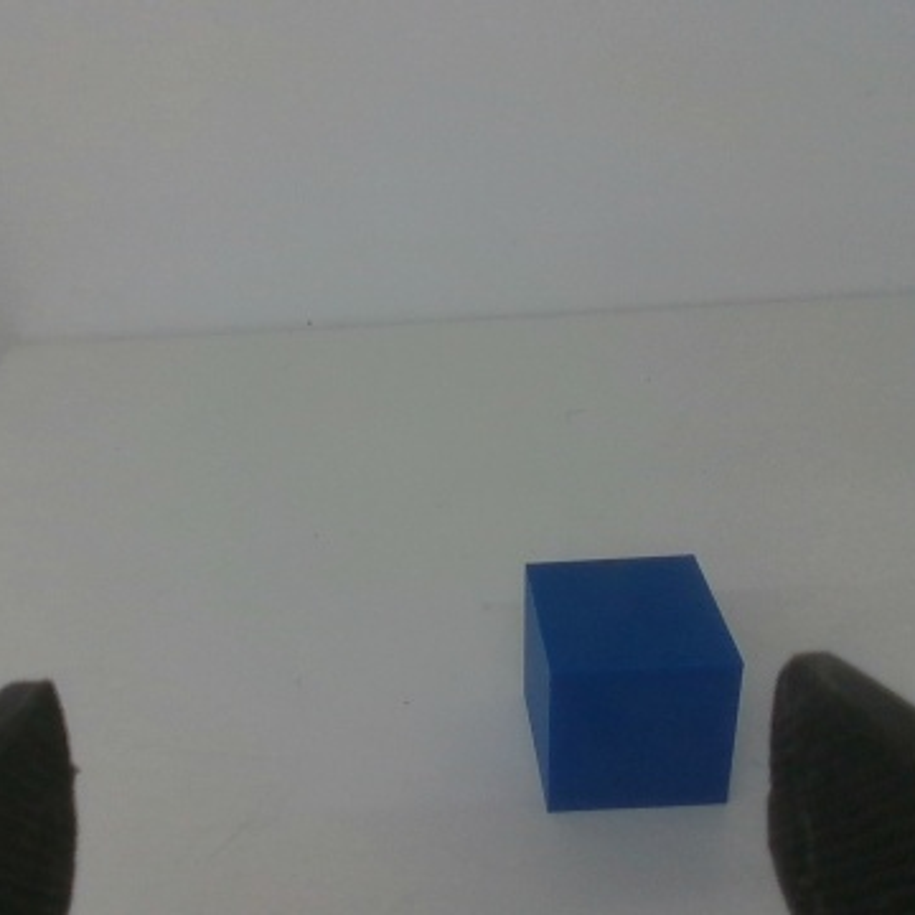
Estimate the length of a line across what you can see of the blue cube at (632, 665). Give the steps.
True span ~ 6.8 cm
Edge pixels: (627, 560), (640, 806)
Apparent span = sqrt((640 - 627)**2 + (806 - 560)**2) = 246 px
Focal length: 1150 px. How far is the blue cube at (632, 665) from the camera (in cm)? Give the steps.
Depth = focal length * true span / apparent span = 1150 * 6.8 / 246 = 31.8 cm
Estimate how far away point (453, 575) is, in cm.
42.4
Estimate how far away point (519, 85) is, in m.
0.57
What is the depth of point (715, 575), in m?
0.41
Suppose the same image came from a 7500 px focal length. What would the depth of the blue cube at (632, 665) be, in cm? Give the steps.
Depth = focal length * true span / apparent span = 7500 * 6.8 / 246 = 207.3 cm
